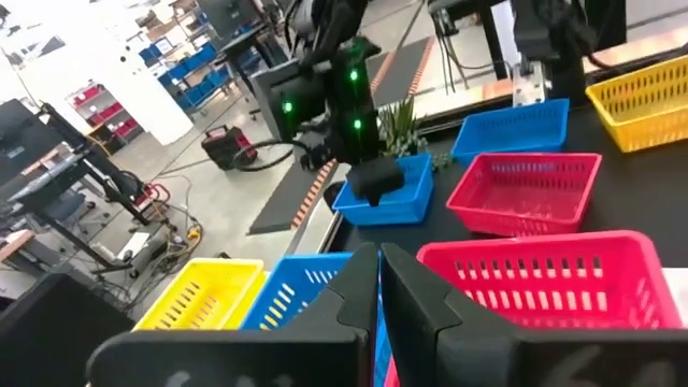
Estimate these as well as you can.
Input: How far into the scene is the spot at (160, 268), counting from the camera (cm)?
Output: The spot at (160, 268) sits about 271.2 centimetres away.
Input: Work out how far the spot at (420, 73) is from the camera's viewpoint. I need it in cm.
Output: The camera is 312.5 centimetres from the spot at (420, 73).
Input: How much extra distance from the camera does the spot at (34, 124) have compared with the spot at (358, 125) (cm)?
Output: Around 208.5 centimetres deeper.
